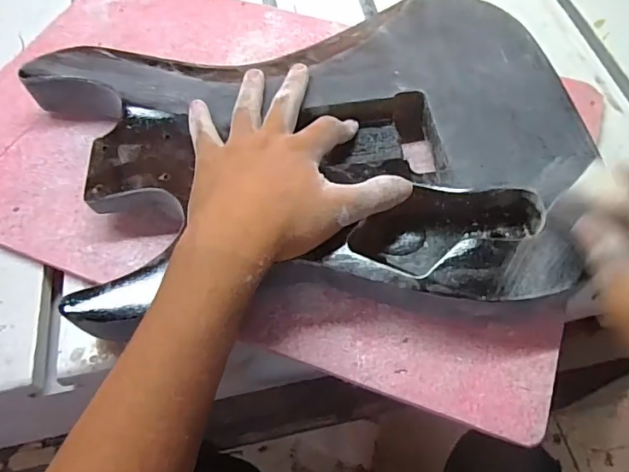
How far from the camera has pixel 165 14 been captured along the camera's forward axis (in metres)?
0.525

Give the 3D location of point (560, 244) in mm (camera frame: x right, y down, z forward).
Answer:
(160, 5, 309)

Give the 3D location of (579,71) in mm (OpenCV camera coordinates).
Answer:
(255, -158, 457)

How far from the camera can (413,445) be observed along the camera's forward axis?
39.57 inches

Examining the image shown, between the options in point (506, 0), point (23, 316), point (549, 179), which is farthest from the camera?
point (506, 0)

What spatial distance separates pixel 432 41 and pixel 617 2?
0.255m

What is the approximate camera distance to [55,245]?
1.263 ft

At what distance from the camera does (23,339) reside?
1.183 ft

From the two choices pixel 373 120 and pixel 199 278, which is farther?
pixel 373 120

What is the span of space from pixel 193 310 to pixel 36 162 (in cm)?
26.6

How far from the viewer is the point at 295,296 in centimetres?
34.9

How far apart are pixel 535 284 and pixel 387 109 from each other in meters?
0.182

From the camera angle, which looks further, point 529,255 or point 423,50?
point 423,50

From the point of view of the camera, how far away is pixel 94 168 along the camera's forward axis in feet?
1.236

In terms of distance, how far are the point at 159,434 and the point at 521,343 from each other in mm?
231

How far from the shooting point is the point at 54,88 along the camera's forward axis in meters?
0.419

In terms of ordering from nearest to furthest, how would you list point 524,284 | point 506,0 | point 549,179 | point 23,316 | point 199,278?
point 199,278
point 524,284
point 549,179
point 23,316
point 506,0

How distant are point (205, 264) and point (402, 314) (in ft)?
0.478

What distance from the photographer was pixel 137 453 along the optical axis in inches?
9.08

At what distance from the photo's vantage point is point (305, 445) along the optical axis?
3.389ft

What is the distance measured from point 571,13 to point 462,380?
41.6 cm

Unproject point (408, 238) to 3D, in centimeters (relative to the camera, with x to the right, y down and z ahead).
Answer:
(7.0, 0.2, 36.2)

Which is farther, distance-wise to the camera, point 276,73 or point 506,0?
point 506,0
